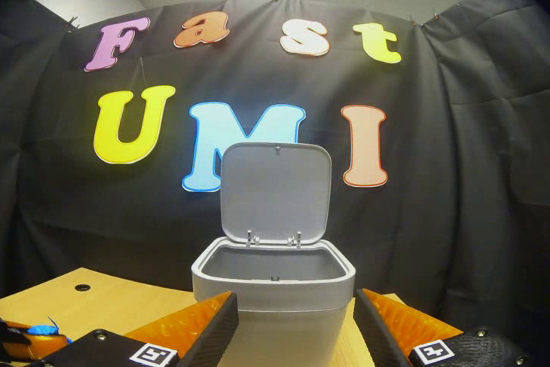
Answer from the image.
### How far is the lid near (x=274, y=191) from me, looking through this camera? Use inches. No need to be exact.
16

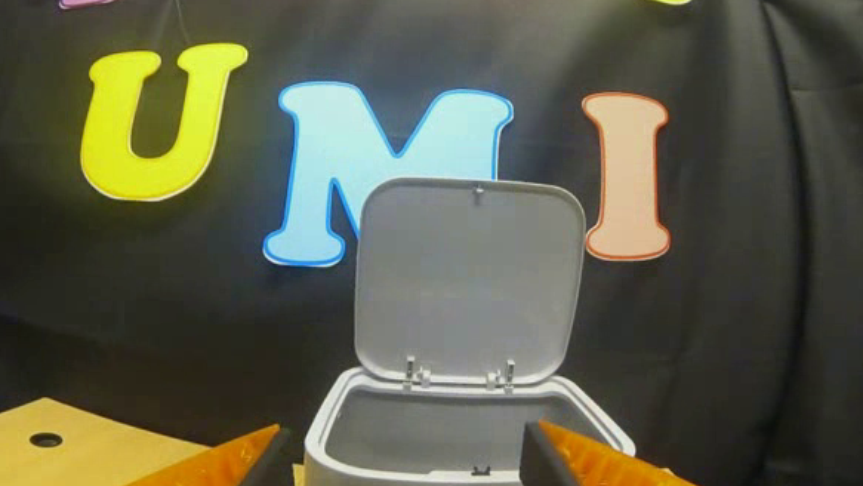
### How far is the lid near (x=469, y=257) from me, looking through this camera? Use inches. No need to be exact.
15

